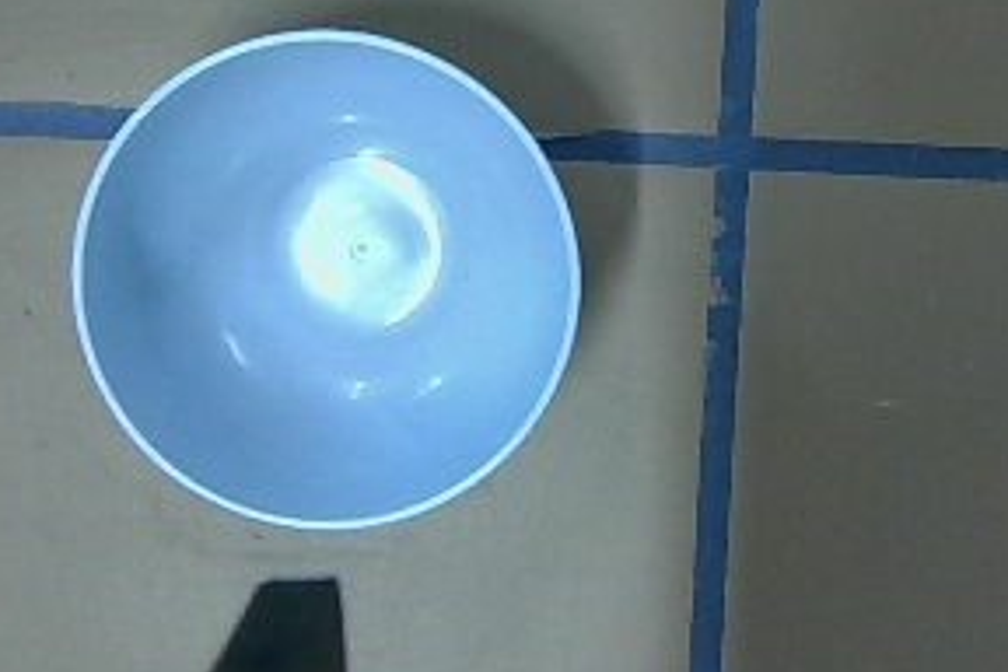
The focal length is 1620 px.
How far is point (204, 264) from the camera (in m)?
0.479
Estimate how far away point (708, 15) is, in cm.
49.0
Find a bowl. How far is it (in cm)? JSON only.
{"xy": [323, 264], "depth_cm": 49.1}
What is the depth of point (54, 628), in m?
0.507
